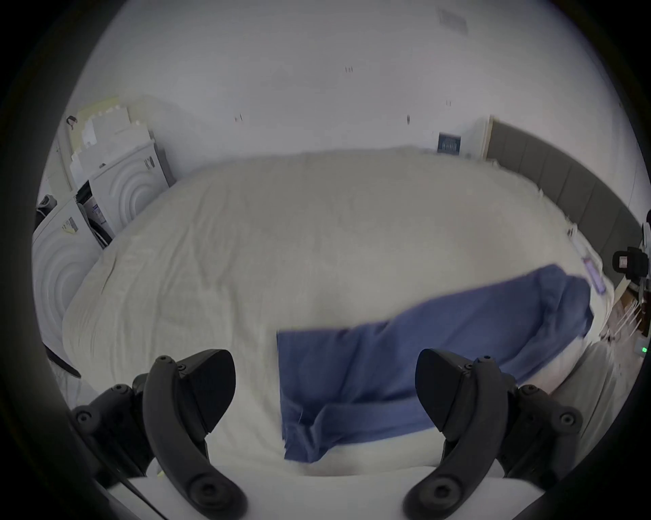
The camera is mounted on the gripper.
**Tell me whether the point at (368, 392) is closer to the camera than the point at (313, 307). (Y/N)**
Y

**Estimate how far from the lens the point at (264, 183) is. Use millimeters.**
Approximately 593 millimetres

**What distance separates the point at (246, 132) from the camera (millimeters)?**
Approximately 901 millimetres

